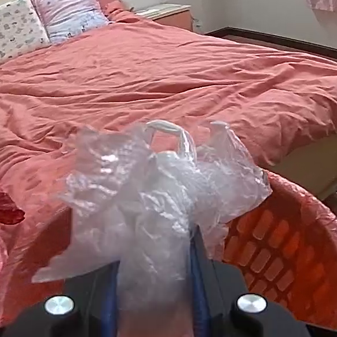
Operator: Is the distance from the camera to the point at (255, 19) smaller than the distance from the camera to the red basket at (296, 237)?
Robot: Nope.
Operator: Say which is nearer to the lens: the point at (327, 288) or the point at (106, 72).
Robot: The point at (327, 288).
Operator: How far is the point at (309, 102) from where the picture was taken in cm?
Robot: 89.8 cm.
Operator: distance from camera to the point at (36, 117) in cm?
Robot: 117.3 cm.
